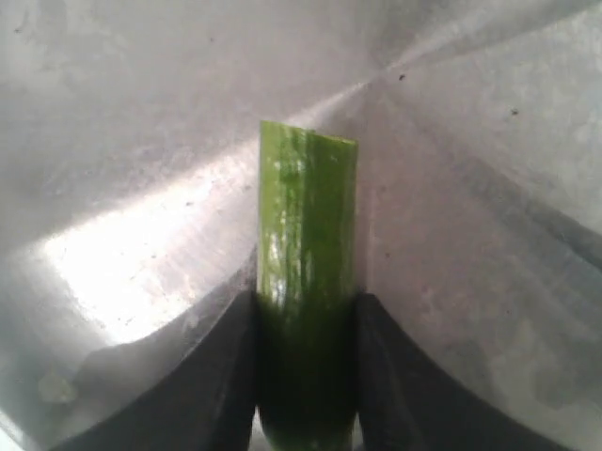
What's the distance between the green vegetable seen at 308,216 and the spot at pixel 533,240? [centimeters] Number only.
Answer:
6.9
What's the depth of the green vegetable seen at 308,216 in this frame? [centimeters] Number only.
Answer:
10.3
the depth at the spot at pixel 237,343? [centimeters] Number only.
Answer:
9.1
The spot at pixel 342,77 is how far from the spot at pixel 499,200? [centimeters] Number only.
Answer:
5.5
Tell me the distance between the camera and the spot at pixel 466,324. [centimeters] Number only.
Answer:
12.8
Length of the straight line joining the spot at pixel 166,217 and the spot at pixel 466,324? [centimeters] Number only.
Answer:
8.7
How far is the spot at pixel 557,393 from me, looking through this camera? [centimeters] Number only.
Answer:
13.0
